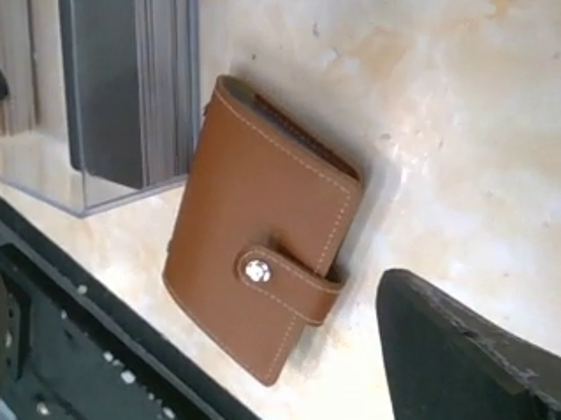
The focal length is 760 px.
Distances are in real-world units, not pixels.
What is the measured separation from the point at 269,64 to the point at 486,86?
0.294 feet

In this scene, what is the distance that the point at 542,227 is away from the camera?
238 millimetres

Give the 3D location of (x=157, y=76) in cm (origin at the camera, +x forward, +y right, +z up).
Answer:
(30.4, -5.1, 5.4)

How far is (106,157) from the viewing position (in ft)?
1.059

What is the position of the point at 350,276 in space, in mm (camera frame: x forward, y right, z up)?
(293, 26, -25)

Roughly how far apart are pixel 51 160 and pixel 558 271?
28.0 cm

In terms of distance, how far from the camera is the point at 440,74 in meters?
0.248

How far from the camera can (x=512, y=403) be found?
89 mm

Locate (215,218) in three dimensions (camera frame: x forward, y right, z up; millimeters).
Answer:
(314, -28, -3)

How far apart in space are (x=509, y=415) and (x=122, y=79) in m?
0.245

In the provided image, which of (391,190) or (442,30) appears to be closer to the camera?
(442,30)

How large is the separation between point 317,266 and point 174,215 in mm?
98

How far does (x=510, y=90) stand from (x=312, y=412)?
6.40 inches

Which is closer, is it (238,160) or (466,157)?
(466,157)

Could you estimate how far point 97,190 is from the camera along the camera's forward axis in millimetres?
332

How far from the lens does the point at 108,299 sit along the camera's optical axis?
423 mm

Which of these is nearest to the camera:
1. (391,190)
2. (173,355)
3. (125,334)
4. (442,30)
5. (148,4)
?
(442,30)

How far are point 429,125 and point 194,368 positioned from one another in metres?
0.190

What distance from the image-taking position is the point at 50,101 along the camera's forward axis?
0.398 m

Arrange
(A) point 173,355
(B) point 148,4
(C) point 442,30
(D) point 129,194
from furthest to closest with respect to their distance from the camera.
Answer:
(A) point 173,355 > (D) point 129,194 > (B) point 148,4 > (C) point 442,30

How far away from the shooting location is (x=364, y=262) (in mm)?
288

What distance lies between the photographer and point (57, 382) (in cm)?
47.1
